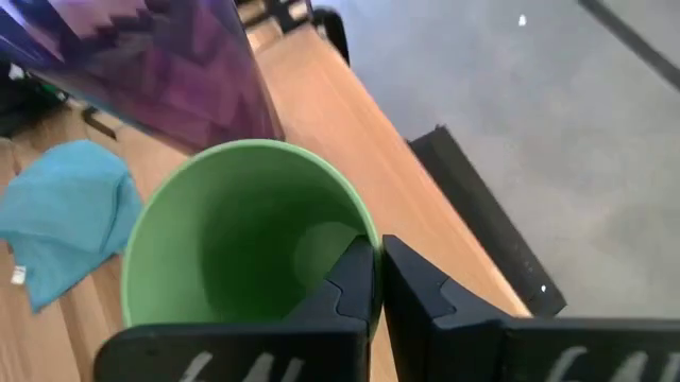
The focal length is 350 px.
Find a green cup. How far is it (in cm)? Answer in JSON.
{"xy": [253, 218], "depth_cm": 14.3}
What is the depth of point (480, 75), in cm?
143.7
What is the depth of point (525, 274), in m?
0.691
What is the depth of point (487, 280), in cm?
23.1
